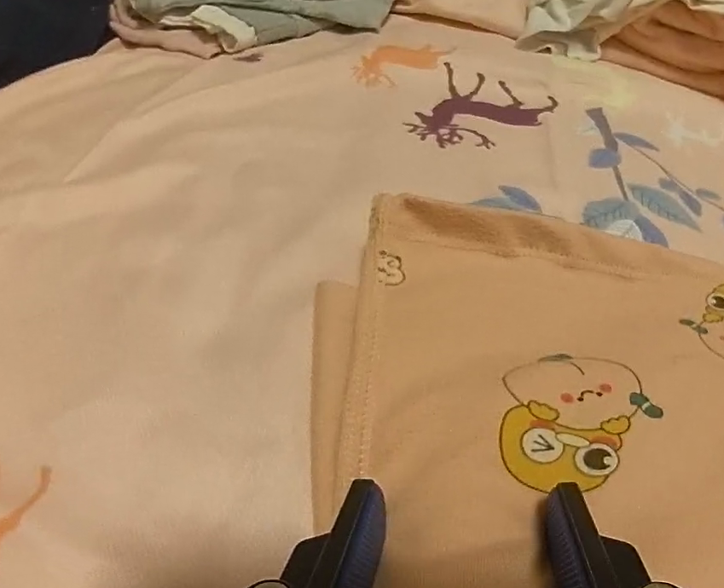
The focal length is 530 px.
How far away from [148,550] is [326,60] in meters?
0.332

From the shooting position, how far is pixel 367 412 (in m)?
0.133

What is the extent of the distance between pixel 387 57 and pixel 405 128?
0.102 meters

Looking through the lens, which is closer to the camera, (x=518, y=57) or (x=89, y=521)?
(x=89, y=521)

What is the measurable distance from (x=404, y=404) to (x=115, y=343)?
0.097 m

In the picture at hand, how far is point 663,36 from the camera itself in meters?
0.416

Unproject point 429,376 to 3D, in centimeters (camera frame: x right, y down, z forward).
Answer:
(1.8, 2.2, 14.0)

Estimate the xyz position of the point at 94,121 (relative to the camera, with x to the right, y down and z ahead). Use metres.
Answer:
(-0.175, -0.113, 0.295)

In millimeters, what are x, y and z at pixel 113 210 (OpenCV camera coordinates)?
(-112, -40, 216)

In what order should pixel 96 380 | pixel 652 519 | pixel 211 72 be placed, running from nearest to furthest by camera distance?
pixel 652 519 → pixel 96 380 → pixel 211 72

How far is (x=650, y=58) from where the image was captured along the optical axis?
1.457 ft

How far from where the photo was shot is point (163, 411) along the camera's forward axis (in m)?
0.140

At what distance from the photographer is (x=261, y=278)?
18.3 centimetres

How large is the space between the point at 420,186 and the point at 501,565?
17.2 cm

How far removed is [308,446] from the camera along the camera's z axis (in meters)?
0.133

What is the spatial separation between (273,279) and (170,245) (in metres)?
0.049

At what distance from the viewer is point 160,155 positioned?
0.251 meters

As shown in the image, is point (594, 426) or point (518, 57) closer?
point (594, 426)

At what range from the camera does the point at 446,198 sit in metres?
0.228

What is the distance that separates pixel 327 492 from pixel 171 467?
4.2cm

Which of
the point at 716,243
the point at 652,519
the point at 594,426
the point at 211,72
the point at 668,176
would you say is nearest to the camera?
the point at 652,519

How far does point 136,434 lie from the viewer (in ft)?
0.440
